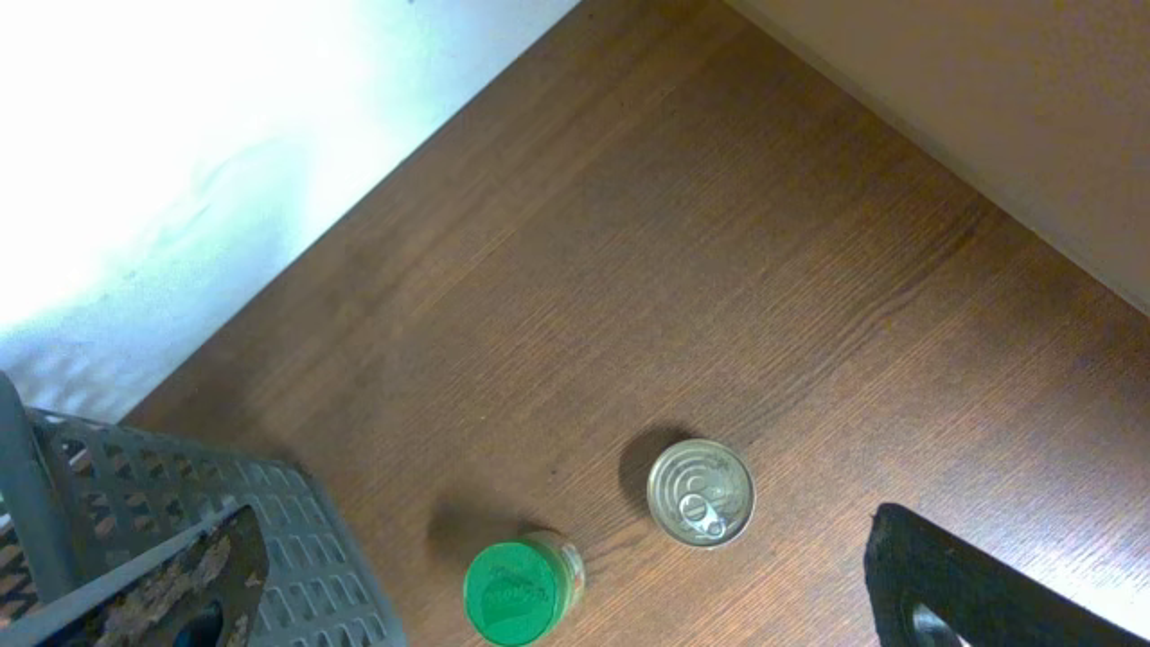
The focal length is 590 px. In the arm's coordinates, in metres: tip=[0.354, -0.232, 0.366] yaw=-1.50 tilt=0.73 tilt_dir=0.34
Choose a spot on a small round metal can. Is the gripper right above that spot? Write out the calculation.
Small round metal can: pixel (699, 493)
Where the gripper would land: (681, 494)
Error right in the image ≈ 0.013 m
Error up in the image ≈ 0.000 m
Image right, in the arm's axes = (cos(yaw), sin(yaw)) = (cos(-1.50), sin(-1.50)) = (0.071, -0.997)
Image up, in the arm's axes = (-sin(yaw), cos(yaw)) = (0.997, 0.071)
Move = error right × image right + error up × image up = 0.013 × (0.071, -0.997) + 0.000 × (0.997, 0.071) = (0.001, -0.013) m
New position = tip + move = (0.354, -0.232) + (0.001, -0.013) = (0.355, -0.245) m
Distance to move = √(0.001² + (-0.013)²) = 0.013 m
Lined up (within 0.02 m)? 0.013 < 0.02, so yes
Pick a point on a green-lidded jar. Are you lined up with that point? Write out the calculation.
Green-lidded jar: pixel (518, 590)
Where the gripper would land: (681, 494)
Error right in the image ≈ -0.105 m
Error up in the image ≈ -0.062 m
Image right, in the arm's axes = (cos(yaw), sin(yaw)) = (cos(-1.50), sin(-1.50)) = (0.071, -0.997)
Image up, in the arm's axes = (-sin(yaw), cos(yaw)) = (0.997, 0.071)
Move = error right × image right + error up × image up = -0.105 × (0.071, -0.997) + (-0.062) × (0.997, 0.071) = (-0.069, 0.100) m
New position = tip + move = (0.354, -0.232) + (-0.069, 0.100) = (0.285, -0.132) m
Distance to move = √((-0.069)² + 0.100²) = 0.121 m
Lined up (within 0.02 m)? 0.121 ≥ 0.02, so no
